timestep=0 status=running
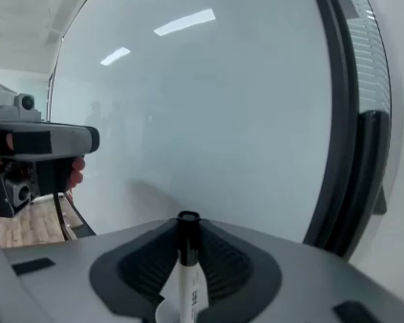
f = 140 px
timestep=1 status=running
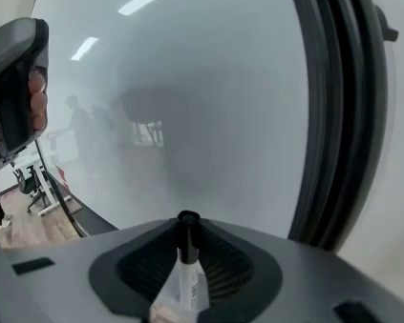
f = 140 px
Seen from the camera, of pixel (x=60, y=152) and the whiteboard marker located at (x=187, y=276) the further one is pixel (x=60, y=152).
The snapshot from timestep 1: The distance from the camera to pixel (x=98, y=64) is 12 centimeters.
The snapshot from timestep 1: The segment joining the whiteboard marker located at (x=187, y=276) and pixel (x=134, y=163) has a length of 13 centimeters.
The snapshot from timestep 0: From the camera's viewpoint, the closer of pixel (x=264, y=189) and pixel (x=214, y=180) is pixel (x=264, y=189).
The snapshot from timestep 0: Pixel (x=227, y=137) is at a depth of 12 centimeters.
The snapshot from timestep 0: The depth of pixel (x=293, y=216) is 11 centimeters.
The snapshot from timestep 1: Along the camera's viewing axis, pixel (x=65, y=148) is 27 centimeters out.
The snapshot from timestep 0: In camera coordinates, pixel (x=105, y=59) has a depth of 20 centimeters.
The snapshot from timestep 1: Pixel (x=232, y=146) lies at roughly 10 centimeters from the camera.
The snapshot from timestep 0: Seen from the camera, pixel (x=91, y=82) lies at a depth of 24 centimeters.
